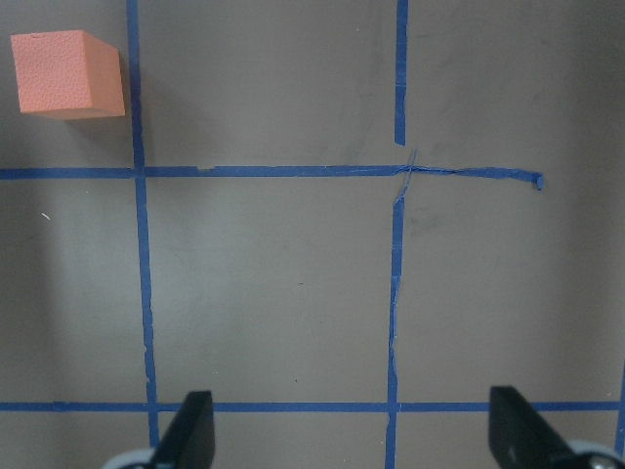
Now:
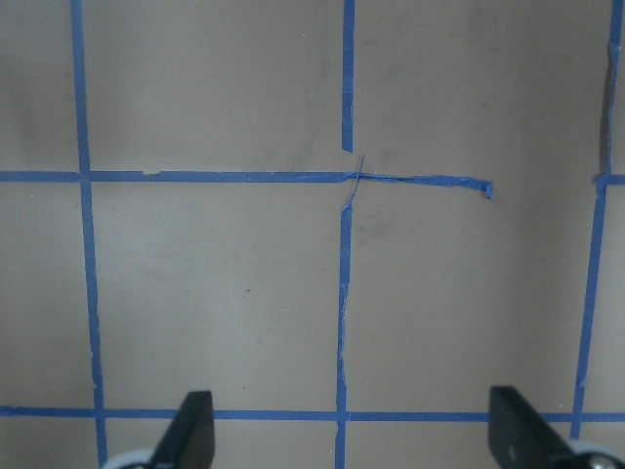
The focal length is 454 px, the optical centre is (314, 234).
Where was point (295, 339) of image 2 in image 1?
[347, 331]
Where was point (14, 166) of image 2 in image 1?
[69, 163]
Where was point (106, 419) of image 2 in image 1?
[159, 413]
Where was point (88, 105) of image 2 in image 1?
[143, 101]
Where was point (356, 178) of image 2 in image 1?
[409, 171]
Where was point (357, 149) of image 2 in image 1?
[410, 142]
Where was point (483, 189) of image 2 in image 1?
[534, 180]
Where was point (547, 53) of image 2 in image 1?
[597, 45]
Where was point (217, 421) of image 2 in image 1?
[269, 414]
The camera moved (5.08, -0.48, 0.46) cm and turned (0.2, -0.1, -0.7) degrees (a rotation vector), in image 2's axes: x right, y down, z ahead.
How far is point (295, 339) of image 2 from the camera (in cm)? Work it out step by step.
In image 1: (347, 331)
Lens distortion: small
Corrected for the turn = (347, 331) rotated by (-0.2, 0.1, 0.7) degrees = (347, 333)
Parallax in x = 347 - 295 = 52 px
Pixels from centre = 347 - 314 = 33 px
Depth = (focal length × move right - pixels from centre × move ahead) / parallax = (454 × 5.08 - 33 × 0.46) / 52 = (2306.32 - 15.18) / 52 = 2291.14 / 52 = 44.1 cm
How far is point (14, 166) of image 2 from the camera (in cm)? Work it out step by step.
In image 1: (69, 163)
Lens distortion: small
Corrected for the turn = (69, 163) rotated by (-0.2, 0.1, 0.7) degrees = (71, 162)
Parallax in x = 71 - 14 = 57 px
Pixels from centre = 71 - 314 = -243 px
Depth = (focal length × move right - pixels from centre × move ahead) / parallax = (454 × 5.08 - (-243) × 0.46) / 57 = (2306.32 - (-111.78)) / 57 = 2418.1 / 57 = 42.4 cm
